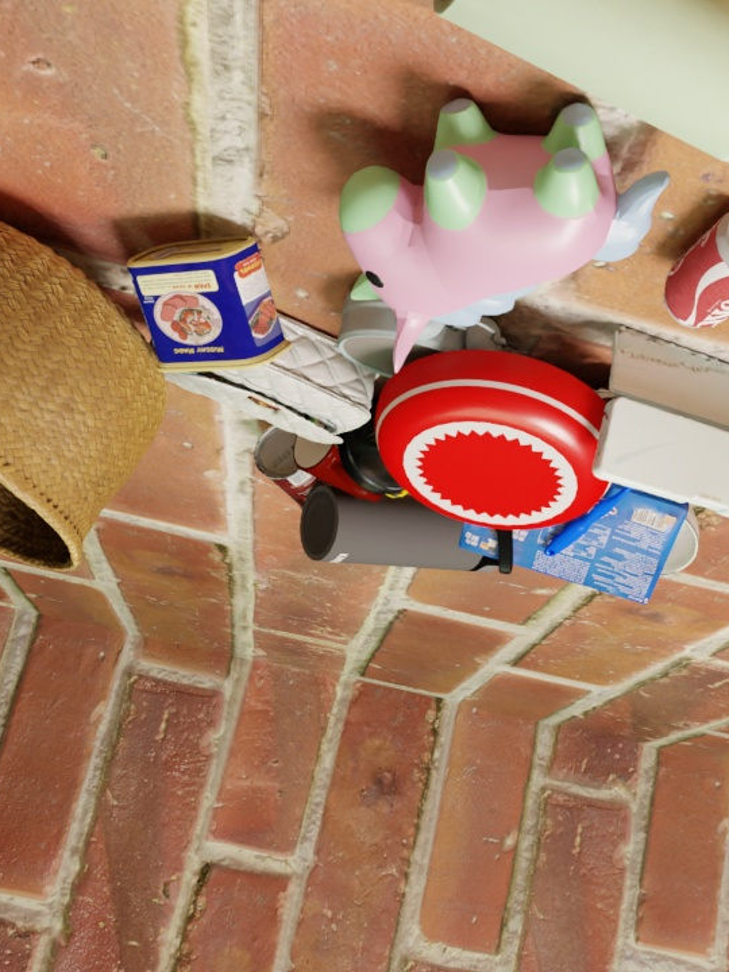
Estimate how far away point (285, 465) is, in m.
1.35
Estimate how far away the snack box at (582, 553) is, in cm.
122.9
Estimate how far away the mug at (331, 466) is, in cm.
129.1
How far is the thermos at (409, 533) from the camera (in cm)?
141.2
